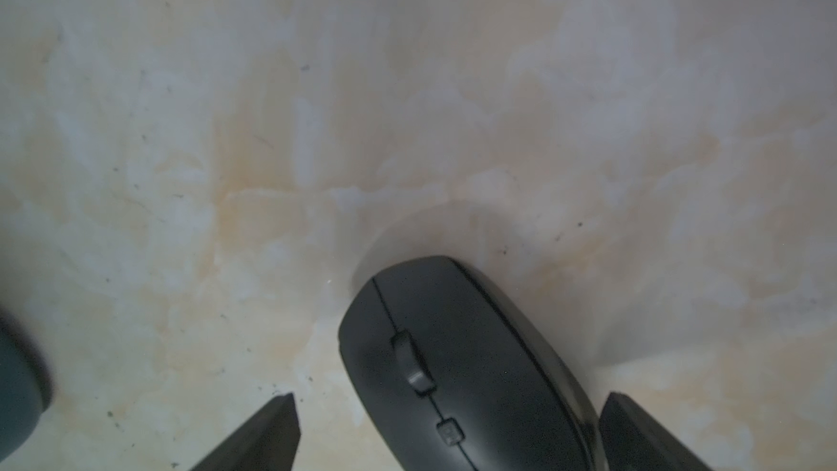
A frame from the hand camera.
sideways offset of the black mouse at pixel (x=462, y=377) from fingertips	0.002 m to the right.
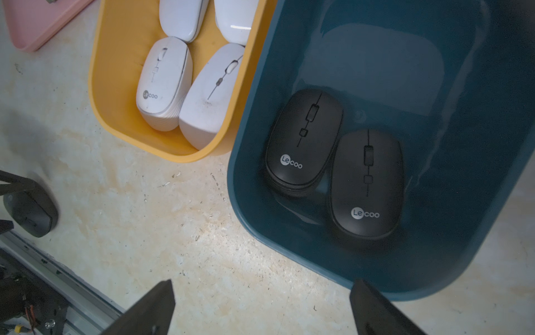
sideways offset of the blue storage box at pixel (x=240, y=185) from fingertips	0.020 m to the left.
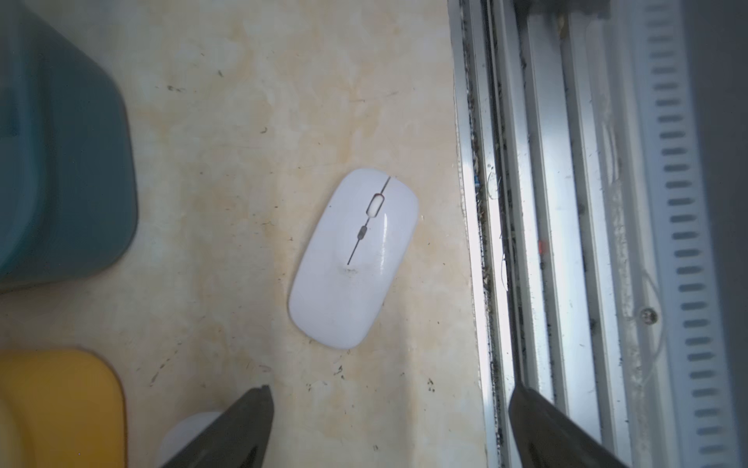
sideways offset of the glossy white mouse from fingertips	0.018 m to the left.
